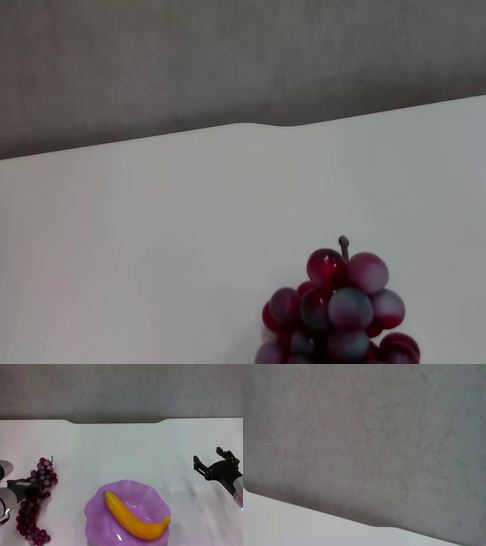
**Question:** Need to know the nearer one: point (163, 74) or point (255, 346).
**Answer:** point (255, 346)

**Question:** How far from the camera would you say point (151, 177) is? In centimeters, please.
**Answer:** about 37.7 cm

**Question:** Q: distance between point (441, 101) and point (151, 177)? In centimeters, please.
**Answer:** about 31.6 cm

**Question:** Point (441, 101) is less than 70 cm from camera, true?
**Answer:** yes

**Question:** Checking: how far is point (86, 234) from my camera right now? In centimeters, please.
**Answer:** about 32.7 cm

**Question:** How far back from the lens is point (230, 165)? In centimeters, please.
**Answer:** about 38.6 cm

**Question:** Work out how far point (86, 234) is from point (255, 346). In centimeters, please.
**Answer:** about 14.8 cm

